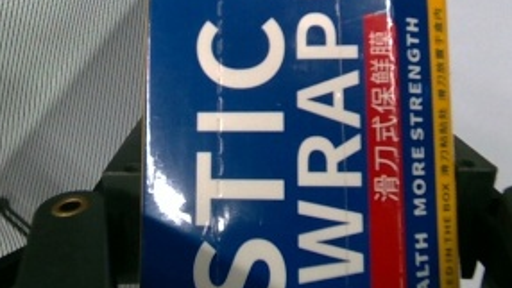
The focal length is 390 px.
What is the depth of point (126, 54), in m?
0.307
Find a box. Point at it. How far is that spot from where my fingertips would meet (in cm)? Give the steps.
Where the fingertips would meet: at (278, 126), depth ≈ 11.2 cm
Box: at (290, 68), depth ≈ 6.4 cm
Forward = object depth − fingertip depth = 6.4 − 11.2 = -4.8 cm
Right of the fingertips ≈ -0.2 cm
Down from the fingertips ≈ -1.2 cm
Distance = √(forward² + right² + down²) = √((-4.8)² + (-0.2)² + (-1.2)²) = 5.0 cm
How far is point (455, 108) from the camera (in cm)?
25.5
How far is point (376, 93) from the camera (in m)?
0.063
